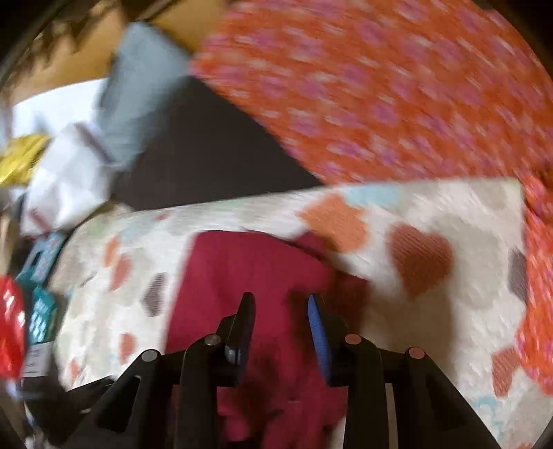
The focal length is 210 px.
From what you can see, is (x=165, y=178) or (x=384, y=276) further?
(x=165, y=178)

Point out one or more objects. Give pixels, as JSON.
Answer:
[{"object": "red garment", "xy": [249, 276]}]

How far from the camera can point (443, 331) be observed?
0.511 ft

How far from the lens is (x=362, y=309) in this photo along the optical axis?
202 mm

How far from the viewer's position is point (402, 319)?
0.595ft

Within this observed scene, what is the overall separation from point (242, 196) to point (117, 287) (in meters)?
0.344

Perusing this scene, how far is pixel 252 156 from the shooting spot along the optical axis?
33.2 centimetres

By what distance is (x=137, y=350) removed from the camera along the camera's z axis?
0.891ft

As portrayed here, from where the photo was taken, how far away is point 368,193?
11.39 inches

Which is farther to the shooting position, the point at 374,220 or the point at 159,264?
the point at 159,264

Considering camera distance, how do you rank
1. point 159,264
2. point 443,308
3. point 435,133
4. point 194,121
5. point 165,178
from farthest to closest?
point 165,178 > point 159,264 > point 194,121 > point 435,133 > point 443,308

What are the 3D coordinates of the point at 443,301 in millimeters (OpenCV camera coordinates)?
(176, 60, 170)

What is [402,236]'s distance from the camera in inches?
9.05

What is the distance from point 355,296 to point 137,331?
351 millimetres

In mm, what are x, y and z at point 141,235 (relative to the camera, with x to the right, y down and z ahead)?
(-324, -22, 430)

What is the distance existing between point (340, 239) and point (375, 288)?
0.254 ft

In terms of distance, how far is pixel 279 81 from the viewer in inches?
8.53

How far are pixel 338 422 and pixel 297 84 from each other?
378 mm
